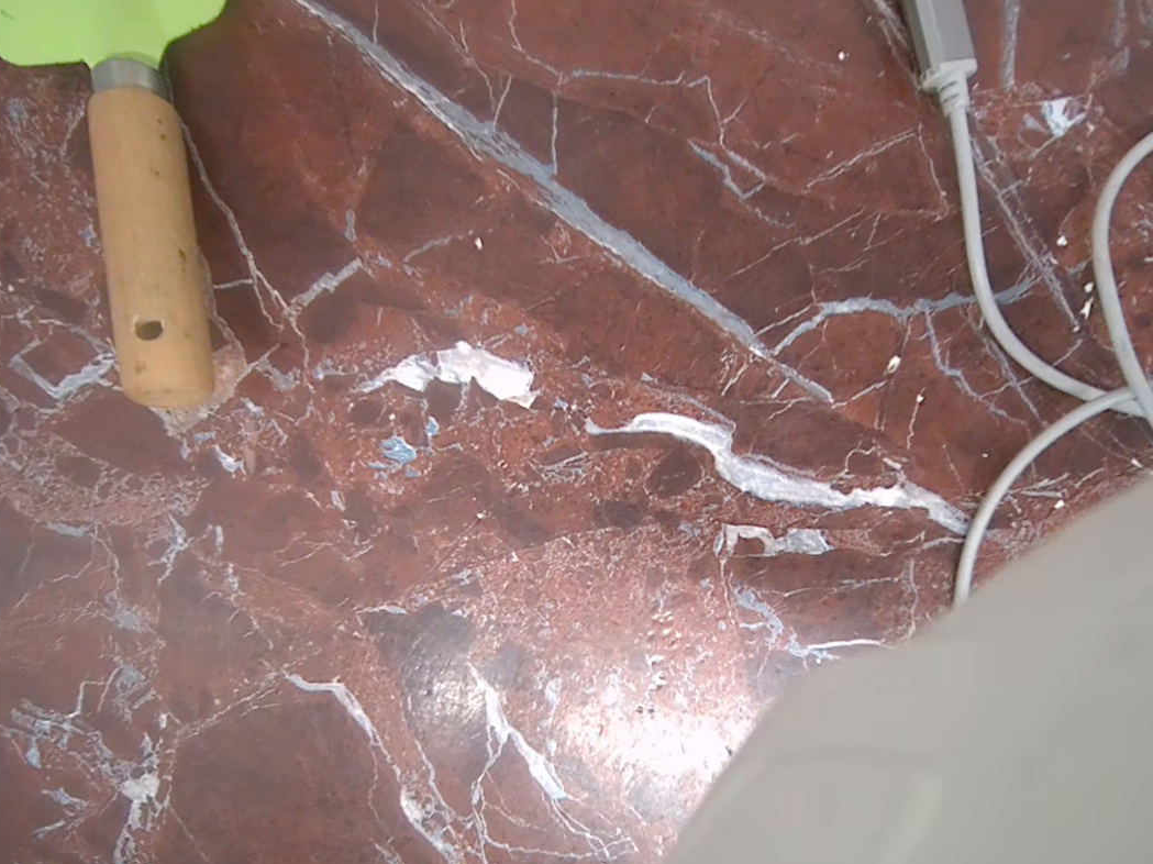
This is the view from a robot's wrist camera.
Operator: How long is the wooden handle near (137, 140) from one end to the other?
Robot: ~8.4 centimetres
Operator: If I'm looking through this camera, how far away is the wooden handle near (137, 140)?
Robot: ~20.3 centimetres
